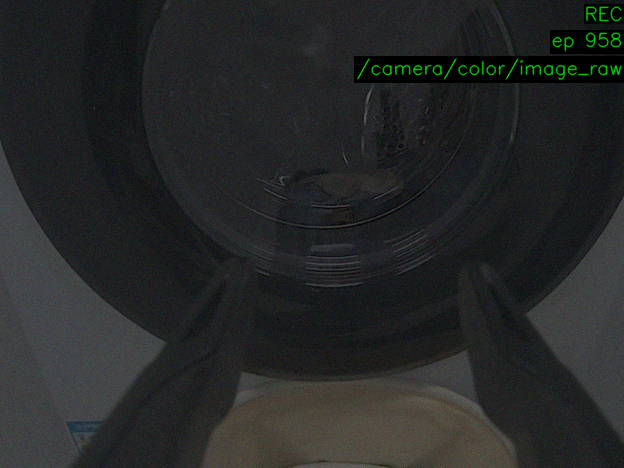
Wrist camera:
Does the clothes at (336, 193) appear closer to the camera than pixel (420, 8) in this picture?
No.
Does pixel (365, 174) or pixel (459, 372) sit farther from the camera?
pixel (459, 372)
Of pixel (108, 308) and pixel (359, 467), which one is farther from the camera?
pixel (359, 467)
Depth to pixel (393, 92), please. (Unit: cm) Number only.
41.2
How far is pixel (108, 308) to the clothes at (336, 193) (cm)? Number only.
23.1
